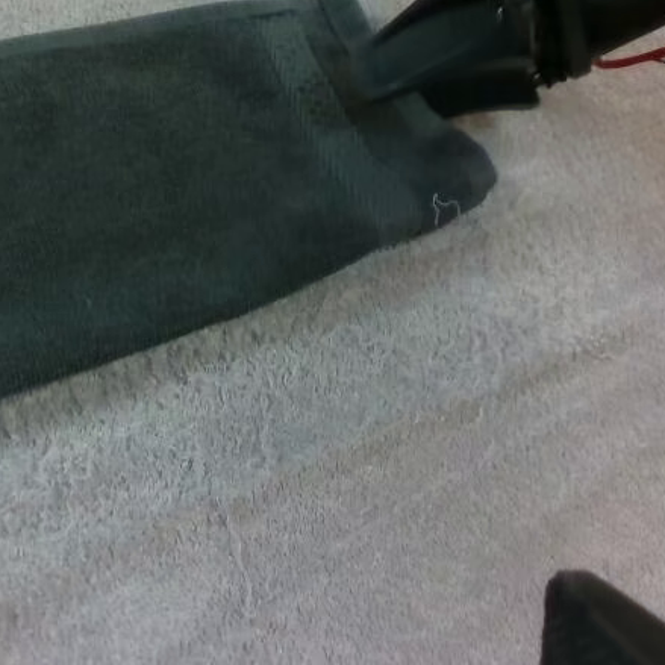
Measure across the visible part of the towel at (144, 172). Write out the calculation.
Physical size ≈ 14.4 cm
Endpoints: (96, 26), (197, 329)
Size in the image = √((197 - 96)² + (329 - 26)²) = 319 px
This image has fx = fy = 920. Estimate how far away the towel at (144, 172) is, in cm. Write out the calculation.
Depth = focal length · physical size / size in the image = 920 · 14.4 / 319 = 41.5 cm
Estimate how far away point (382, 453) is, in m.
0.404
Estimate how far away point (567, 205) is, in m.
0.508
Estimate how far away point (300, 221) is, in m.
0.408
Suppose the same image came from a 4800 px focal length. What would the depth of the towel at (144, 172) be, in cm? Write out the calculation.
Depth = focal length · physical size / size in the image = 4800 · 14.4 / 319 = 216.7 cm
